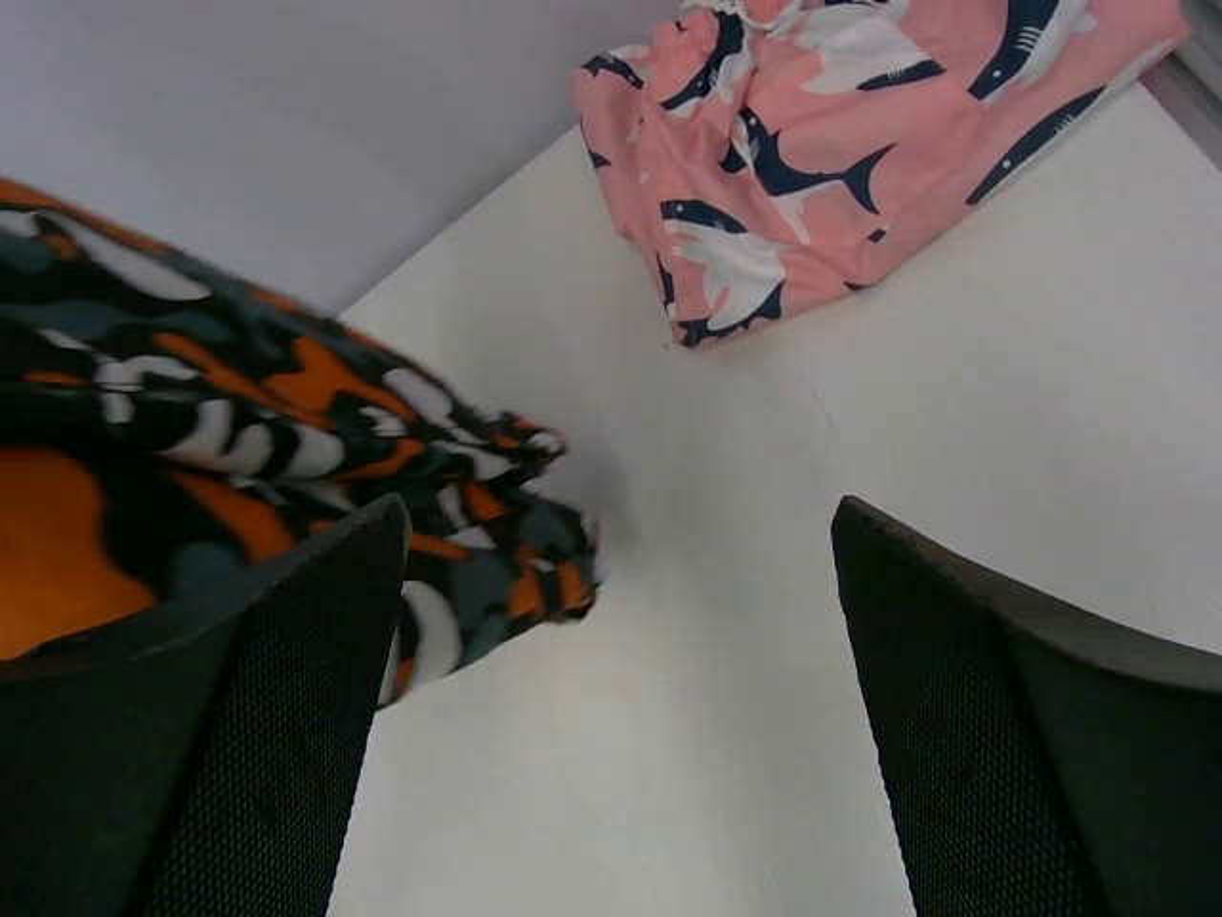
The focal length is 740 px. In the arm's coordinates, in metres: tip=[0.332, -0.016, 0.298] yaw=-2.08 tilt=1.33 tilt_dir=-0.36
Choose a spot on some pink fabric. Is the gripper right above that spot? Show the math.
Pink fabric: pixel (842, 132)
Where the gripper would land: (908, 682)
Gap right in the image ≈ 0.021 m (measured parallel to the ground, though from here the point appears left of the landing spot)
Gap up in the image ≈ 0.326 m
Image right, in the arm's axes = (cos(yaw), sin(yaw)) = (cos(-2.08), sin(-2.08)) = (-0.487, -0.873)
Image up, in the arm's axes = (-sin(yaw), cos(yaw)) = (0.873, -0.487)
Move = gap right × image right + gap up × image up = 0.021 × (-0.487, -0.873) + 0.326 × (0.873, -0.487) = (0.274, -0.177) m
Target = tip + move = (0.332, -0.016) + (0.274, -0.177) = (0.606, -0.193) m
Length of the move = √(0.274² + (-0.177)²) = 0.326 m
Lined up (within 0.02 m)? 0.326 ≥ 0.02, so no
